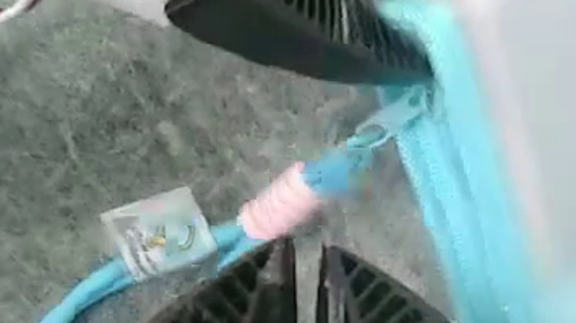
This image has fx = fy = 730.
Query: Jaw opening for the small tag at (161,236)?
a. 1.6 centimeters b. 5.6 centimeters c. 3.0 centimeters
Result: c
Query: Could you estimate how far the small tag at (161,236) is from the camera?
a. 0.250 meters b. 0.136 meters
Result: a
